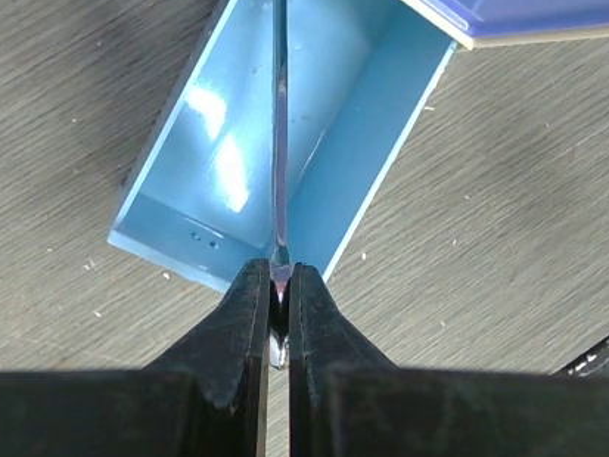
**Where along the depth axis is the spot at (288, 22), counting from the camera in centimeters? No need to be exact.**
About 22 centimeters

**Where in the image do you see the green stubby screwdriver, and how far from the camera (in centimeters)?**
No green stubby screwdriver visible

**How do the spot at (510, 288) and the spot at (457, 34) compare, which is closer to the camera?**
The spot at (457, 34)

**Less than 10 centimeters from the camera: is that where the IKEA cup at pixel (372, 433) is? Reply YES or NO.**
Not in view

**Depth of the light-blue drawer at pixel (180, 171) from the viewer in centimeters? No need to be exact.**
About 25 centimeters

